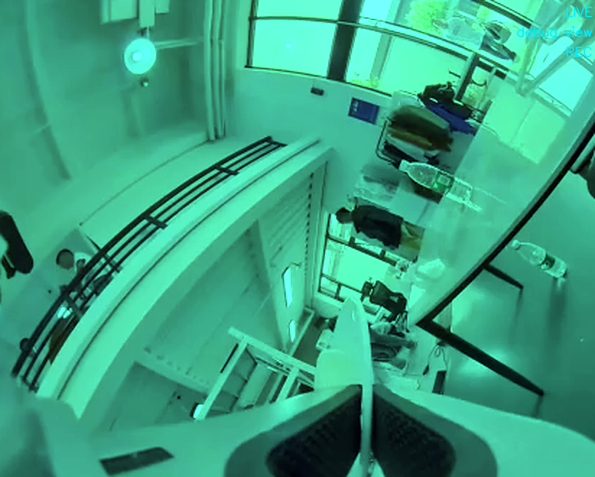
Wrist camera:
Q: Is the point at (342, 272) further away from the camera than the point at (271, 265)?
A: yes
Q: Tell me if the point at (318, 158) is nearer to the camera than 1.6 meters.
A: no
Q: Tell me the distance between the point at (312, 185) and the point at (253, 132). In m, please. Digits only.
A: 1.66
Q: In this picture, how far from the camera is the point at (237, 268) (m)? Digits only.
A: 3.31
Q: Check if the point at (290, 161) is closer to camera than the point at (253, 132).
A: yes
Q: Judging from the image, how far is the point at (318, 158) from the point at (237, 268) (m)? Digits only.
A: 2.13
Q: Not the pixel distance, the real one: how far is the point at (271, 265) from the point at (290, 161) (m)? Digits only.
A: 1.93
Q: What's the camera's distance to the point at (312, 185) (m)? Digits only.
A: 4.49
